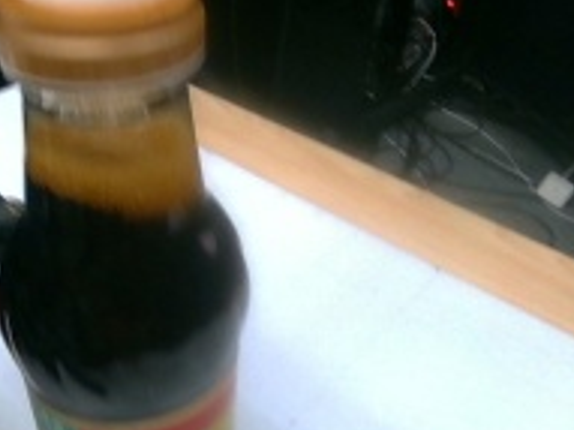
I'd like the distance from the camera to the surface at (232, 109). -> 59.1 centimetres
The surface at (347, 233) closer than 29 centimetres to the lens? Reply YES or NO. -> NO
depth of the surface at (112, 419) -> 15.4 centimetres
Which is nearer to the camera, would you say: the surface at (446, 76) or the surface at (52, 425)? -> the surface at (52, 425)
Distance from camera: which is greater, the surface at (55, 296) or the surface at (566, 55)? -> the surface at (566, 55)
